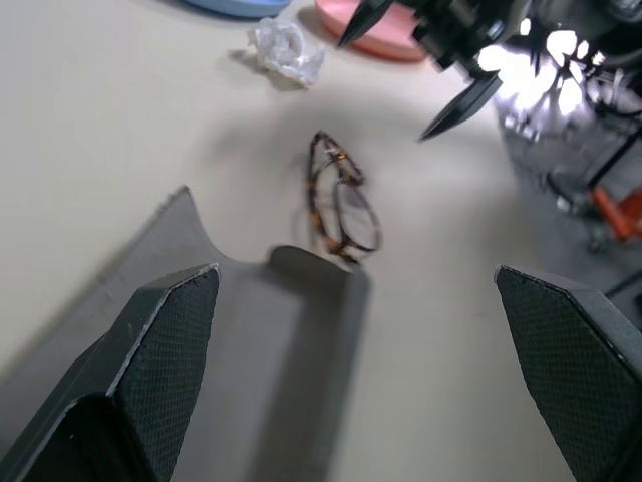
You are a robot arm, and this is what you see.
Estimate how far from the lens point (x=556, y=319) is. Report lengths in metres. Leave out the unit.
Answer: 0.08
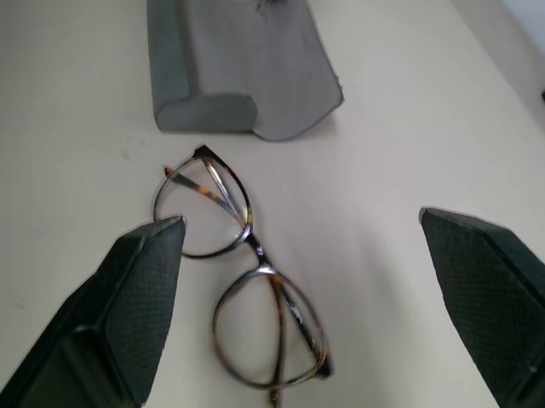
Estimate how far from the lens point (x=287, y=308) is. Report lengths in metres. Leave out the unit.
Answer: 0.18
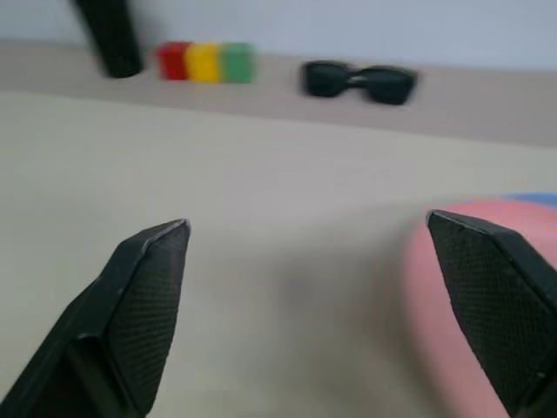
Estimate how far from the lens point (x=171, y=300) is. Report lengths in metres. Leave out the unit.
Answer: 0.08
